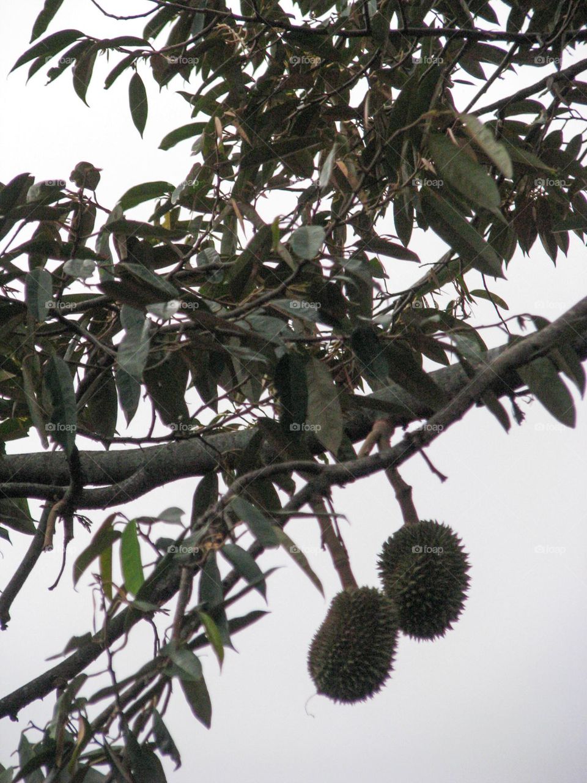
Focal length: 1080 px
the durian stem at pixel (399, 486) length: 0.5ft
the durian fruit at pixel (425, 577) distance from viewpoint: 5.3ft
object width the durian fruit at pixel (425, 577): 0.4ft
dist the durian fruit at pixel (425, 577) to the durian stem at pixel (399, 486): 0.6ft
